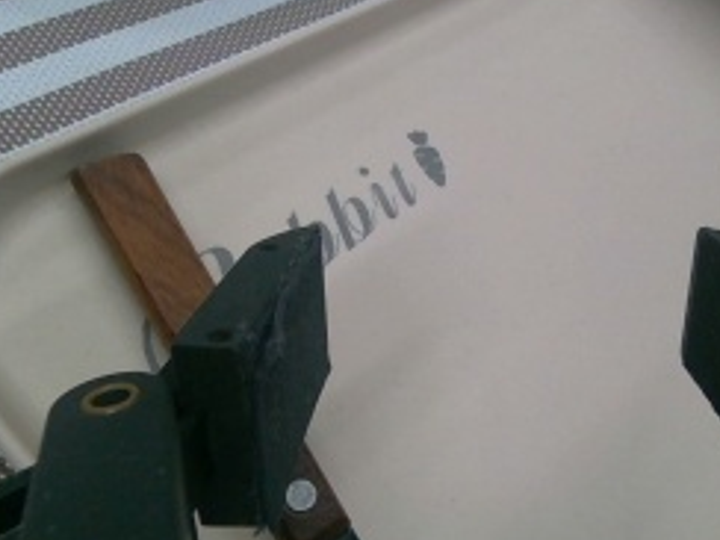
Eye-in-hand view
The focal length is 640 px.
Depth order question: does the surface at (x=405, y=399) come after the surface at (x=326, y=160) going away from the camera? Write 1 for yes and 0 for no.
Answer:
0
Who's closer to the camera, the surface at (x=568, y=255) or the wooden handle located at (x=134, y=225)?
Answer:
For the surface at (x=568, y=255) versus the wooden handle located at (x=134, y=225), closer to the camera is the wooden handle located at (x=134, y=225).
The surface at (x=122, y=432) is how far from the camera?
Answer:
Relative to the camera, the surface at (x=122, y=432) sits at a depth of 2.7 inches.
How much distance separates the camera from the surface at (x=514, y=69)?
Answer:
From the viewpoint of this photo, the surface at (x=514, y=69) is 8.6 inches away.
camera to the surface at (x=275, y=199) longer than camera to the surface at (x=346, y=485)? Write 1 for yes and 0 for no.
Answer:
1
